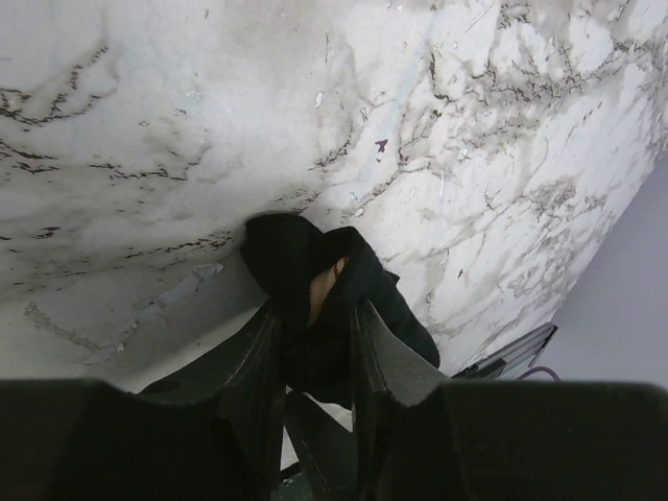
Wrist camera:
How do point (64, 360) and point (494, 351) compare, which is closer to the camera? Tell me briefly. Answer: Should be point (64, 360).
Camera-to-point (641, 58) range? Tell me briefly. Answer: Roughly 29.5 cm from the viewpoint.
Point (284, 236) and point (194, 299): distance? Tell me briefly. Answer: Approximately 3.6 cm.
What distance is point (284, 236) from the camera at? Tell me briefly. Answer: It's about 13.5 cm away.
